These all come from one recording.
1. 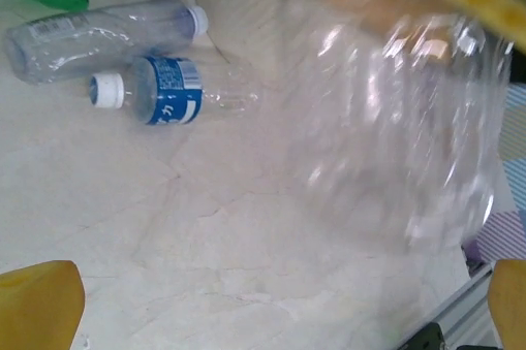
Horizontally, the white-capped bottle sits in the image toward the left.
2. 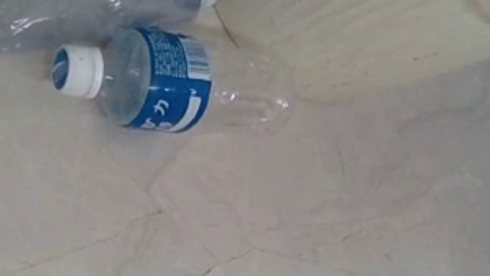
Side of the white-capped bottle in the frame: left.
